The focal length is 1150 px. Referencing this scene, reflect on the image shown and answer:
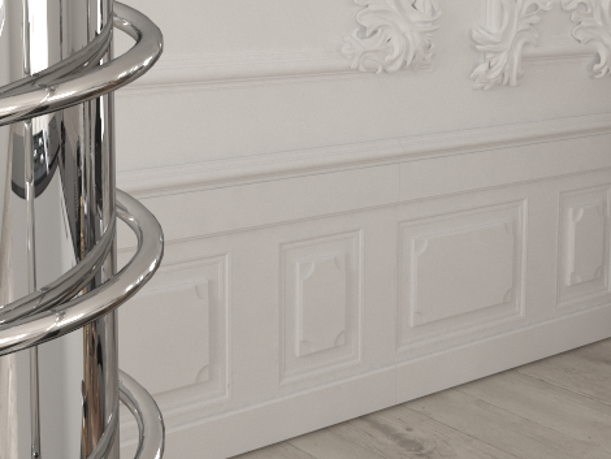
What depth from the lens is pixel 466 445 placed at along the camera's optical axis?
3.25 m

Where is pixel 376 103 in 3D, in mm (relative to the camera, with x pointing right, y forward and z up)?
(204, 3281, 362)

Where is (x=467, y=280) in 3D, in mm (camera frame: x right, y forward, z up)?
(506, 3617, -156)

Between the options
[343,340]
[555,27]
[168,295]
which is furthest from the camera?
[555,27]

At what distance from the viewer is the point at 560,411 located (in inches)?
137

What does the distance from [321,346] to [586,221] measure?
118 centimetres

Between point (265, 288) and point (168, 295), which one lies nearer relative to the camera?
point (168, 295)

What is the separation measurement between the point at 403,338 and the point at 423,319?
86 mm

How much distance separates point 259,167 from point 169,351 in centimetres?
52

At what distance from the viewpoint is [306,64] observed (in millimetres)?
3060

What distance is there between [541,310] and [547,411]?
483 millimetres

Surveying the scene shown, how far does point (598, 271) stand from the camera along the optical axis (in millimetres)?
4037

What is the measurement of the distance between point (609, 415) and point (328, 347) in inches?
34.3

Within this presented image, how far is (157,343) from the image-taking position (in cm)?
295

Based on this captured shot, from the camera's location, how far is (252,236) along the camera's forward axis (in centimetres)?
308

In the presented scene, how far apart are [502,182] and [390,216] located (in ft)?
1.52

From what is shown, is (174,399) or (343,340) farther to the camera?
(343,340)

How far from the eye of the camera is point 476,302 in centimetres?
366

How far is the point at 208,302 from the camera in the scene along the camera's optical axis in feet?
9.93

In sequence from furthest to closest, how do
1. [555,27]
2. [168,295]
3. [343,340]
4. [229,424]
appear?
[555,27]
[343,340]
[229,424]
[168,295]

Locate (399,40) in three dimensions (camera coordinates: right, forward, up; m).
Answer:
(0.27, 3.22, 0.53)

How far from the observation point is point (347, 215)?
3277mm

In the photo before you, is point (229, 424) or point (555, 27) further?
point (555, 27)
